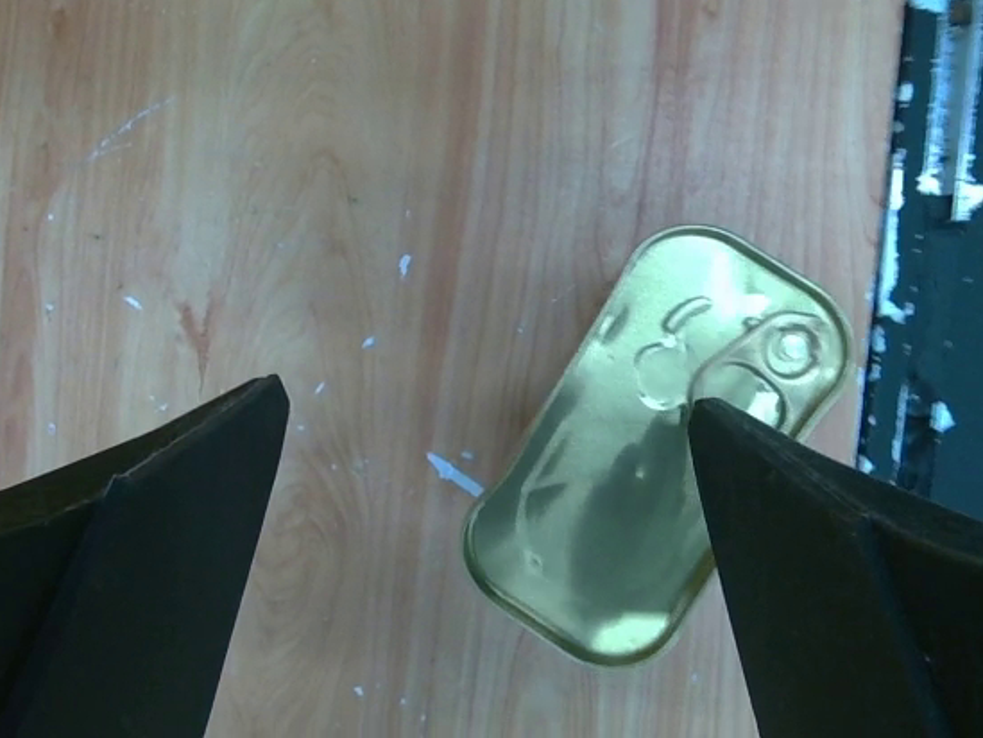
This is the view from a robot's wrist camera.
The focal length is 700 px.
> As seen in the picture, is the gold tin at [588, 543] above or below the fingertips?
below
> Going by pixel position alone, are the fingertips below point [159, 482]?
no
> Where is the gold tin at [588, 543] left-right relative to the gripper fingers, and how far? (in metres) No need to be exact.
right 0.02
